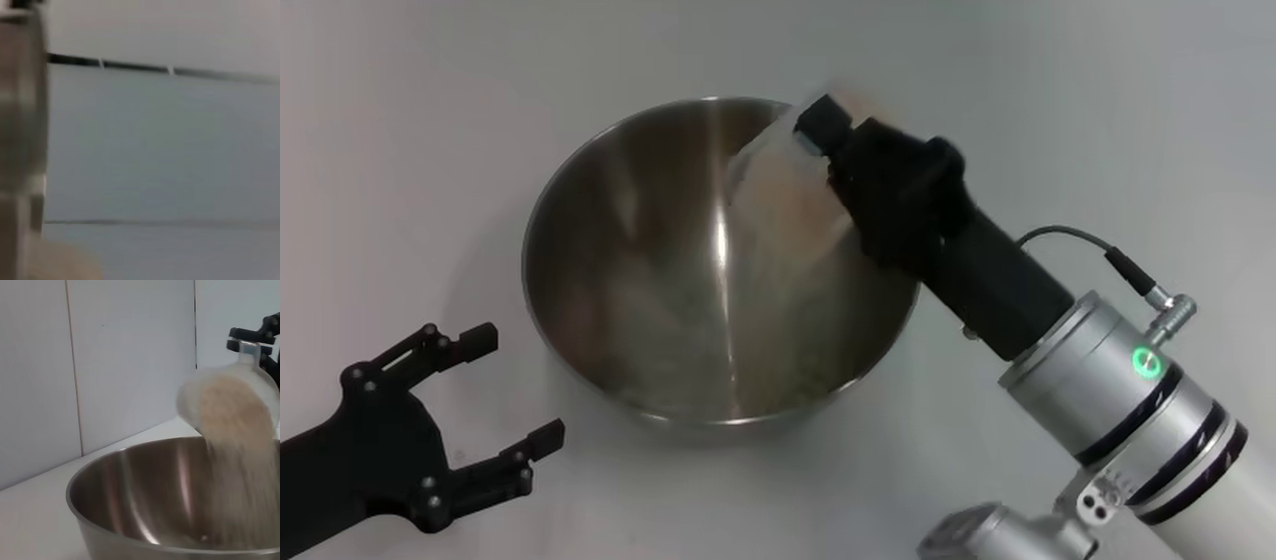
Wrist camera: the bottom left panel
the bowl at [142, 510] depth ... 370 millimeters
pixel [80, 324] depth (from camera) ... 636 millimeters
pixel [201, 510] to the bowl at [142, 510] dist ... 60 millimeters
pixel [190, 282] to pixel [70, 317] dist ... 386 millimeters
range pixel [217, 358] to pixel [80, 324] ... 397 millimeters
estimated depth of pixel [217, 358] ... 924 millimeters
